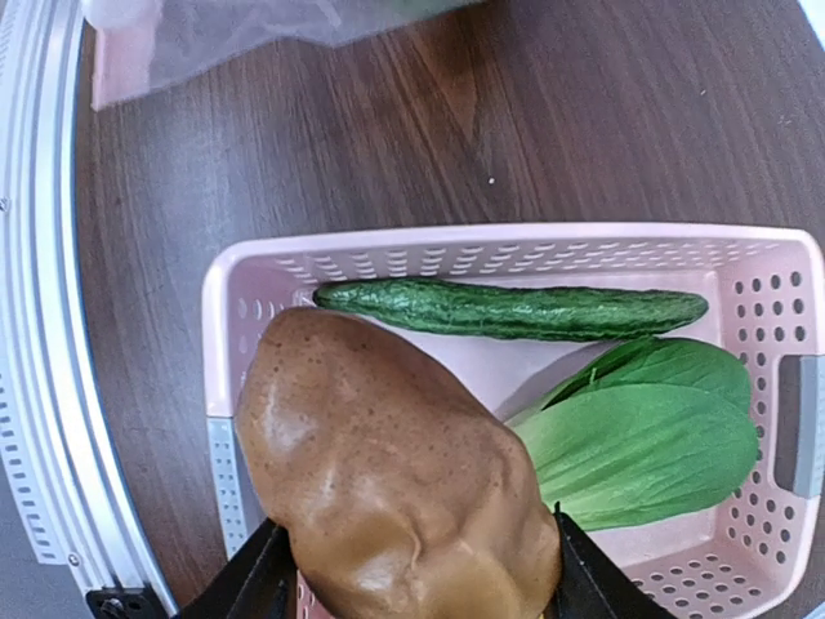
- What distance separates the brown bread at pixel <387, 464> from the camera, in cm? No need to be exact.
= 8
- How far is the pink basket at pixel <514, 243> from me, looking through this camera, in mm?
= 165
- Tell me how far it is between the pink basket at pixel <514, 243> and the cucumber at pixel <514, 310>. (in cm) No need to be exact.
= 5
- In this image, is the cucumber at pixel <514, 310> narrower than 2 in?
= yes
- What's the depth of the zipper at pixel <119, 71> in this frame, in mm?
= 238
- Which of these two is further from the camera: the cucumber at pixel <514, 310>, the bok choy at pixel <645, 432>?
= cucumber
